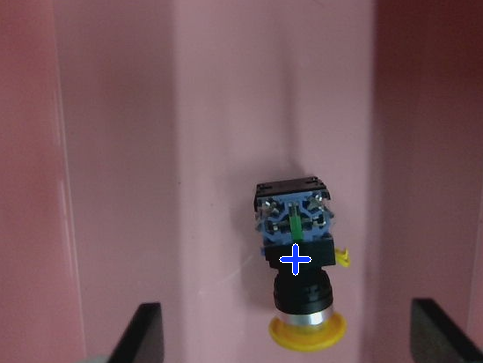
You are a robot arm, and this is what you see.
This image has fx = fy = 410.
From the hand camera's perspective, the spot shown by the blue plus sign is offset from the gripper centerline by 0.01m up.
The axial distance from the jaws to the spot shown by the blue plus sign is 0.03m.
